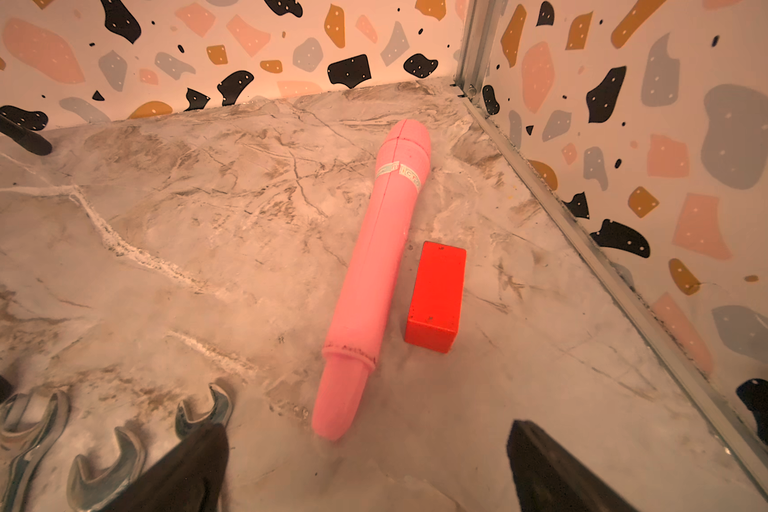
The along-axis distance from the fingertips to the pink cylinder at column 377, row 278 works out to 0.09 meters.
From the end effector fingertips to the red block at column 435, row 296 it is 0.10 meters.
